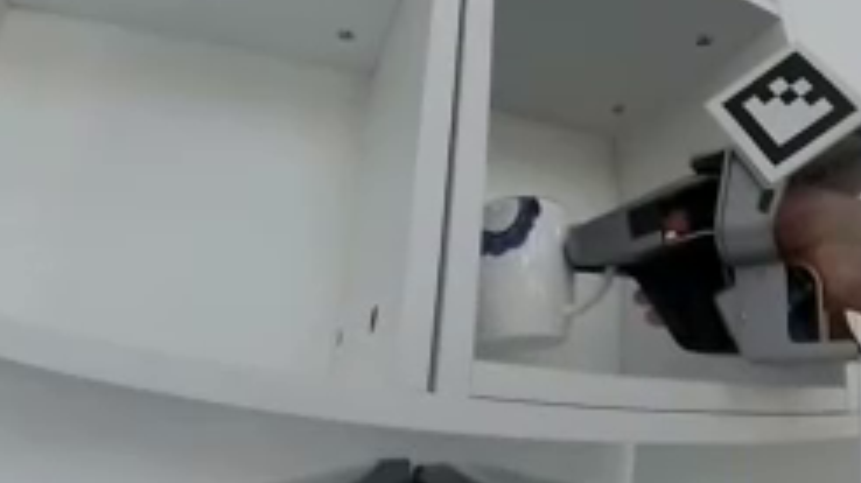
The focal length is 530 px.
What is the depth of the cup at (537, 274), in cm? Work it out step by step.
Real size ~ 9.7 cm
Edge pixels: (537, 197), (537, 344)
Size in the image = 344 - 197 = 147 px
Distance from the camera = focal length * real size / size in the image = 530 * 9.7 / 147 = 35.0 cm
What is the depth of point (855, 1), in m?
0.99
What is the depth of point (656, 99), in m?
0.50
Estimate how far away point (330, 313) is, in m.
0.45
